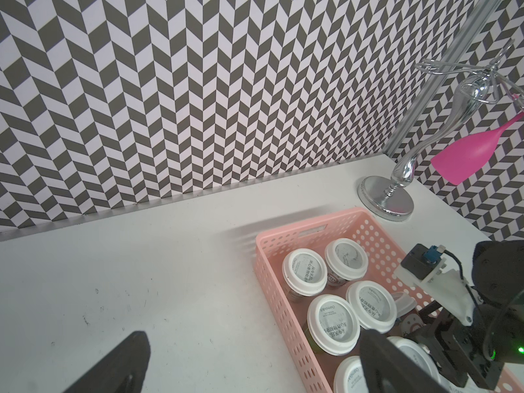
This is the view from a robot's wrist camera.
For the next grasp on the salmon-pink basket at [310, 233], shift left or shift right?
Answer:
right
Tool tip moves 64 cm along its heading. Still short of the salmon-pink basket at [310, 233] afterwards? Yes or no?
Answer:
no
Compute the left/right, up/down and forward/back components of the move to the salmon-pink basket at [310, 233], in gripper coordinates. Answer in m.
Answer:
0.135 m to the right; 0.149 m down; 0.308 m forward
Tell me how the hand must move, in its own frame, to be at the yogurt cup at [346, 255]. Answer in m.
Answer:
0.178 m to the right; 0.151 m down; 0.245 m forward
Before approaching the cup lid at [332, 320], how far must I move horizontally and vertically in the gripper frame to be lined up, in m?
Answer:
0.126 m to the right; 0.181 m down
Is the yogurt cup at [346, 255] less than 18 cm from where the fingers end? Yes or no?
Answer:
no
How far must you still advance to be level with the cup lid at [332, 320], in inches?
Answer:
5.9 in
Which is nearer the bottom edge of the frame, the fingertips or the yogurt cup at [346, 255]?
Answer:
the fingertips
